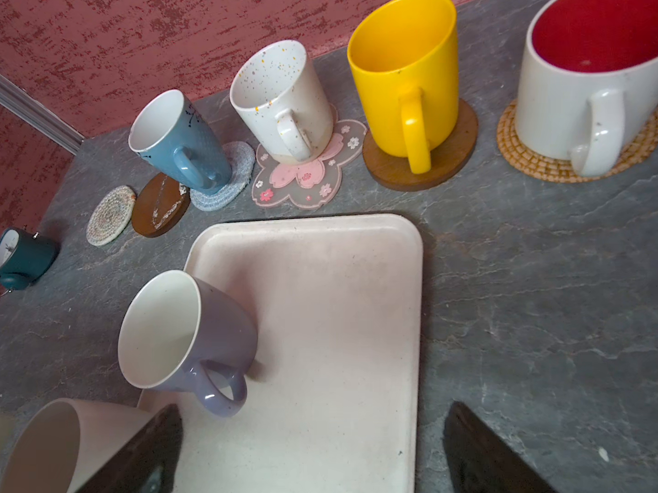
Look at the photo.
What distance along the pointing axis separates the jaws from the lavender cup at (207,342)? 4.6 inches
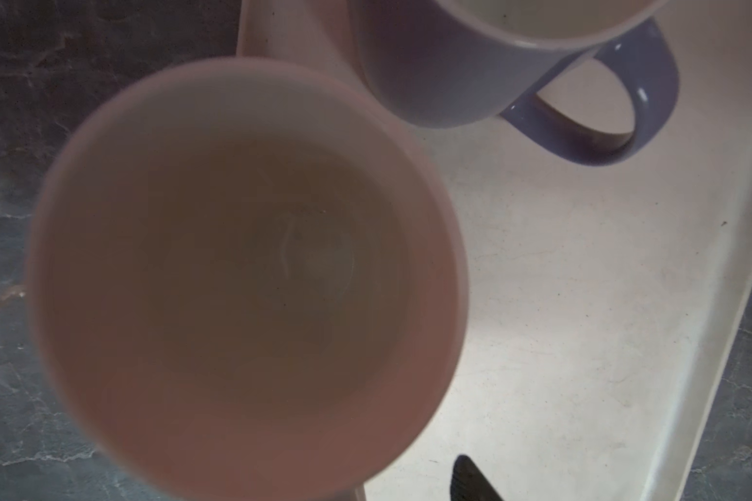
What distance along the pointing axis separates the jaws from the tray at (580,311)? 3.6 inches
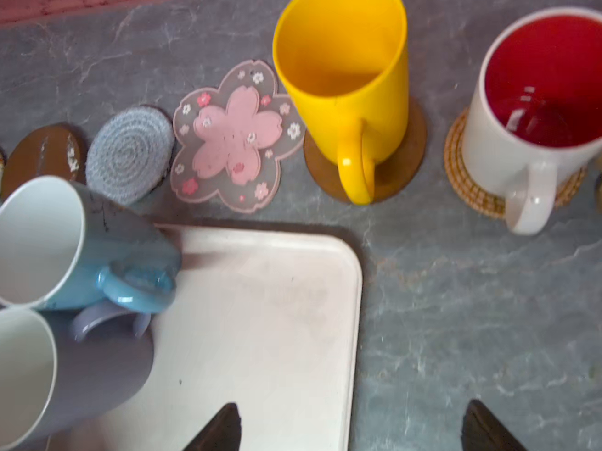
What distance along the pointing axis separates the jaws from the brown disc coaster at (413,141)? 8.4 inches
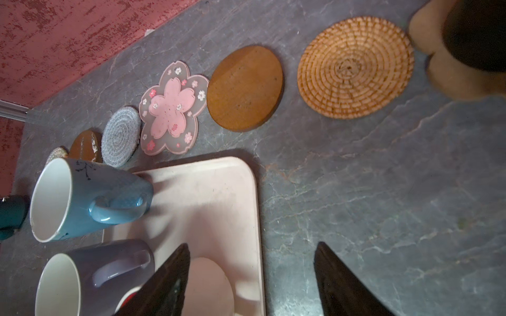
What distance along the pointing axis separates the jaws from the woven wicker disc at (354,67)? 5.7 inches
